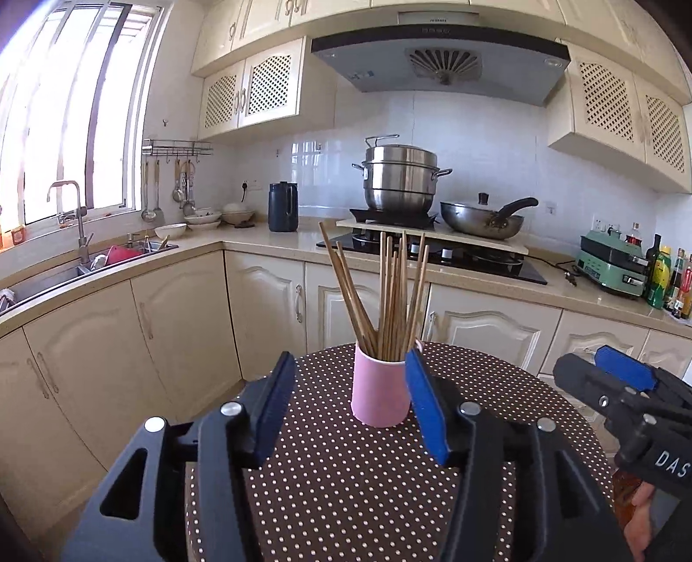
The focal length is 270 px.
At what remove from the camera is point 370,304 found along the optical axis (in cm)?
82.0

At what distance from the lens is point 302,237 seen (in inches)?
41.95

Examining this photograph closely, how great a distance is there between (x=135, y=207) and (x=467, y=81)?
172.7cm

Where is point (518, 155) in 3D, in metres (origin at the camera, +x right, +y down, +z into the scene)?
(0.773, -0.577, 0.938)

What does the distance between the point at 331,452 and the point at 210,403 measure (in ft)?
3.444

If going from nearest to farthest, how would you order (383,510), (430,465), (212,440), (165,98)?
1. (212,440)
2. (383,510)
3. (430,465)
4. (165,98)

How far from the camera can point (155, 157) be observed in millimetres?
1061

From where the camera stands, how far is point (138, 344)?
0.696 m

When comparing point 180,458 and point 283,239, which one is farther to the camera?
point 283,239

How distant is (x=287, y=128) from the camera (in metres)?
1.237

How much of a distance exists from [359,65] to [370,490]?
1.260 metres

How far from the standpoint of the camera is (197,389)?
38.04 inches

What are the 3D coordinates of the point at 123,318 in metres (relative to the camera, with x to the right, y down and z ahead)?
(-0.713, 0.112, 0.636)

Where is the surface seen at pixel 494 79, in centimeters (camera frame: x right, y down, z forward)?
(59.8, -82.5, 73.7)

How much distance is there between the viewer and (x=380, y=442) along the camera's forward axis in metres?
0.291

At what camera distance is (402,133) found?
1.140 meters

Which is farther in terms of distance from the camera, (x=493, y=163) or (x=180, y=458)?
(x=493, y=163)

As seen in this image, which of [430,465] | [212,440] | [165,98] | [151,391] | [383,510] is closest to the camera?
[212,440]

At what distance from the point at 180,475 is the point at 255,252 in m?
0.956

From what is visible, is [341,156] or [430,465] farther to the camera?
[341,156]

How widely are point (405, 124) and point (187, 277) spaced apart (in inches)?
46.04

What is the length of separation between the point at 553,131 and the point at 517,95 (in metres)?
0.227

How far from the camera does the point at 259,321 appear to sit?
1.066 metres
